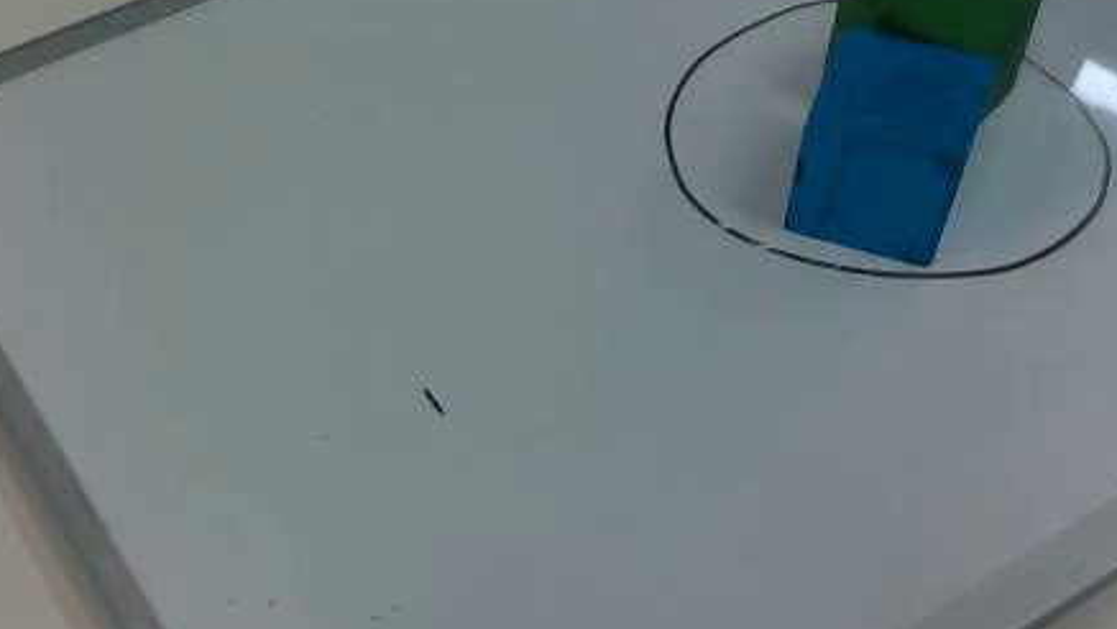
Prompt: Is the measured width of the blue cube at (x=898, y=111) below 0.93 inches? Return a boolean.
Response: False

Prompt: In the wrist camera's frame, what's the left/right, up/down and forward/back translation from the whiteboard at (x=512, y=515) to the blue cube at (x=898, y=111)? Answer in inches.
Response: Right 4.7 inches, up 4.8 inches, forward 1.1 inches.

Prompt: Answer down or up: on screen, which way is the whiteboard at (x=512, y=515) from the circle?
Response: Down.

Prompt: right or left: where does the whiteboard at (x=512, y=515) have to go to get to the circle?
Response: Right.

